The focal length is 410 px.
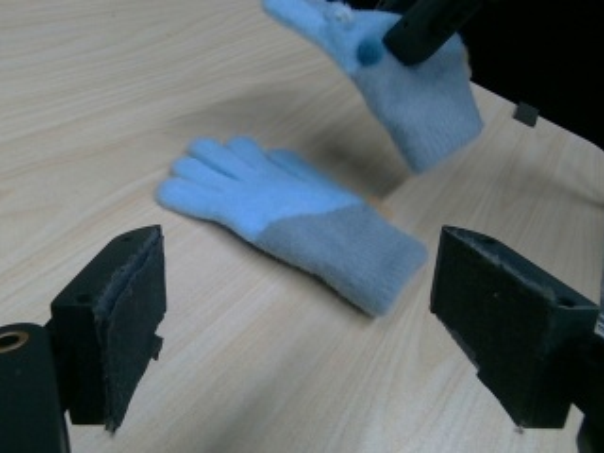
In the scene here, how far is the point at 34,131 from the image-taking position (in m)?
0.20

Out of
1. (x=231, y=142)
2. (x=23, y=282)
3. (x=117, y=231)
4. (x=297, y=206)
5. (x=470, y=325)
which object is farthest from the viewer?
(x=231, y=142)

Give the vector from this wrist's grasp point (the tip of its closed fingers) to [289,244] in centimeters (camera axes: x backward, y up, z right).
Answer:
(-7.0, -0.2, -0.5)

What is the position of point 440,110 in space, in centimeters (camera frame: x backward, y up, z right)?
(-21.2, 5.8, 6.9)

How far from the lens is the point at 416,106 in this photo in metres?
0.21

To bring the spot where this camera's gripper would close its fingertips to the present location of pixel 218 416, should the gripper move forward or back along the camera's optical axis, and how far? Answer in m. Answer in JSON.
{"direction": "forward", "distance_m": 0.023}

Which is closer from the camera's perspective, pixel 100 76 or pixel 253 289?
pixel 253 289

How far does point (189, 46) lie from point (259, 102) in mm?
86

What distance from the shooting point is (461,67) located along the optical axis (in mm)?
223

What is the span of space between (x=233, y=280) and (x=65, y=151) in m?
0.11

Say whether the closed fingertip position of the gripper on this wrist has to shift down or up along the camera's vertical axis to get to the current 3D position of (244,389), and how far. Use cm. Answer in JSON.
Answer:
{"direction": "down", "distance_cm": 5.2}

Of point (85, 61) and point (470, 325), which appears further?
point (85, 61)

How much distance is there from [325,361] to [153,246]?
10.0cm

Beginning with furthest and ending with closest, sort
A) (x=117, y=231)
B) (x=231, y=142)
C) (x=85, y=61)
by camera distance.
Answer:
(x=85, y=61)
(x=231, y=142)
(x=117, y=231)

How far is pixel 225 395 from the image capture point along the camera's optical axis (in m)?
0.14

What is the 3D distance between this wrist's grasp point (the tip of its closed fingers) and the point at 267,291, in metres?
0.07

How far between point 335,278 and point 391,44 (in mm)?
110

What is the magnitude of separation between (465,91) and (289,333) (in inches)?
6.19

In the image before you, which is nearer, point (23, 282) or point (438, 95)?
point (23, 282)

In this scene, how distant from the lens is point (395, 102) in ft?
0.66

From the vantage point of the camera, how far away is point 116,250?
0.08m

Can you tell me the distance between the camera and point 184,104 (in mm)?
259

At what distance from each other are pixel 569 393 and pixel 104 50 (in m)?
0.32

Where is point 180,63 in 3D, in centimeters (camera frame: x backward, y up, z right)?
(-29.7, 12.2, -9.1)

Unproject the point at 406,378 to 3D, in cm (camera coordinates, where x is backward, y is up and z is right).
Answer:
(-17.0, -6.2, 4.2)

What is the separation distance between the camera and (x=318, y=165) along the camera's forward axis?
25.7cm

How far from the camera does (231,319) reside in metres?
0.16
